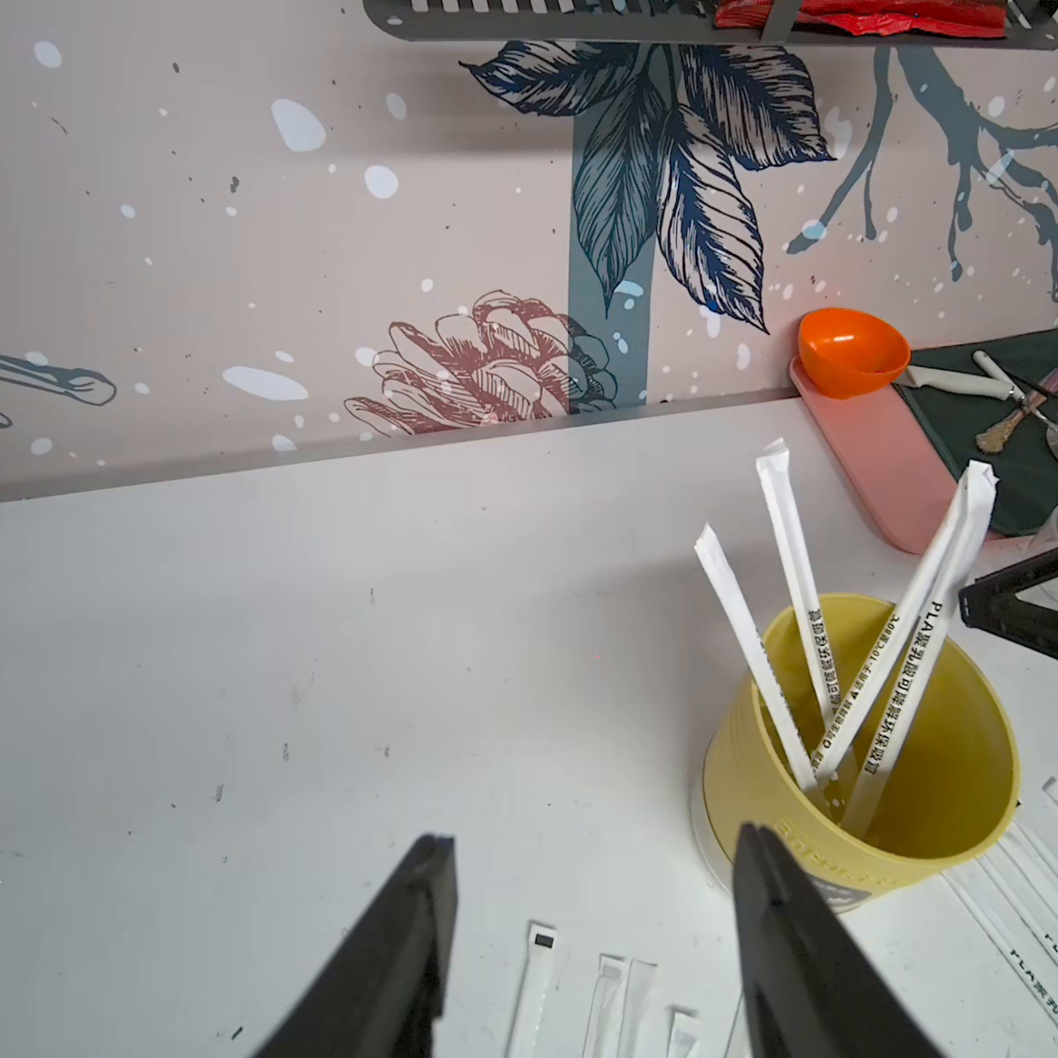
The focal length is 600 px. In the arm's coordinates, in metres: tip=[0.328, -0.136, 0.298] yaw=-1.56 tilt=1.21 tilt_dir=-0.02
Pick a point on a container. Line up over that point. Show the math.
Container: at (951, 795)
Spot straight below the gripper: (553, 1018)
Offset right in the picture ≈ 0.183 m
Offset up in the picture ≈ 0.070 m
Picture right, in the arm's axes = (cos(yaw), sin(yaw)) = (cos(-1.56), sin(-1.56)) = (0.011, -1.000)
Picture up, in the arm's axes = (-sin(yaw), cos(yaw)) = (1.000, 0.011)
Move = offset right · picture right + offset up · picture up = 0.183 · (0.011, -1.000) + 0.070 · (1.000, 0.011) = (0.072, -0.182) m
Target = tip + move = (0.328, -0.136) + (0.072, -0.182) = (0.400, -0.318) m
Distance to move = √(0.072² + (-0.182)²) = 0.196 m
Lined up before the move (within 0.02 m)? 0.196 ≥ 0.02, so no
